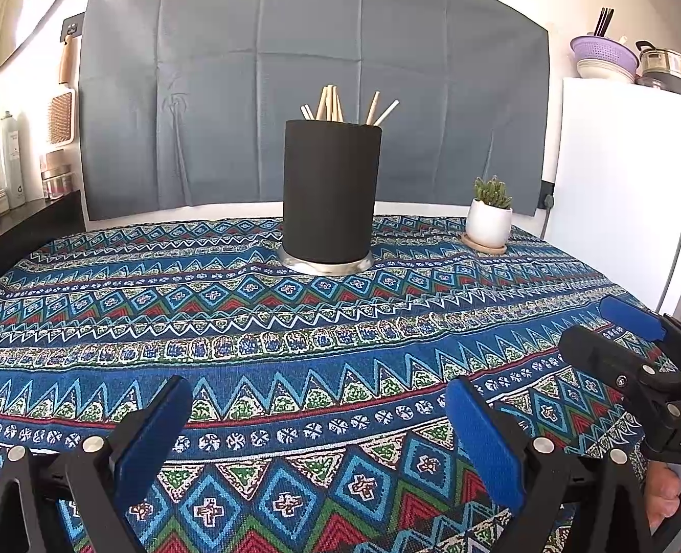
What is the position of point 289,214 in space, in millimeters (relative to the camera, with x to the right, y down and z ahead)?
(-56, -70, 345)

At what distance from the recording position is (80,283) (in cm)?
27.3

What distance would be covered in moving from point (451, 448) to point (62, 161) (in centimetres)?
75.2

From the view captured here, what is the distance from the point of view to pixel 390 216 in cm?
58.1

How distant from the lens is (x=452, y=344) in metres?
0.243

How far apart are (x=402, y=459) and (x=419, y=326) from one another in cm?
13.5

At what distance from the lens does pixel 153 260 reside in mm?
343

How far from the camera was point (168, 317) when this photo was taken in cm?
24.2

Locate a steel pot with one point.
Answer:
(671,67)

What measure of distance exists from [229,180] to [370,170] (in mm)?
365

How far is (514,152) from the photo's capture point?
2.367 ft

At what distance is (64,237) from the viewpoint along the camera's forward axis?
39.3cm

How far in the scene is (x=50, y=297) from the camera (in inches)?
9.40

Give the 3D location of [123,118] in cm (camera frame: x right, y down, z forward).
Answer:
(-41.7, -31.9, 45.4)

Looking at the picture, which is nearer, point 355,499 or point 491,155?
point 355,499

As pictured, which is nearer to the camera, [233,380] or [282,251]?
[233,380]

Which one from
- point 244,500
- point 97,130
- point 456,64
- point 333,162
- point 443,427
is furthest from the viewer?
point 456,64

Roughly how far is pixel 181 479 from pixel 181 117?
59.8 cm

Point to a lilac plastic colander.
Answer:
(603, 53)

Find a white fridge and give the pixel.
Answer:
[625,187]
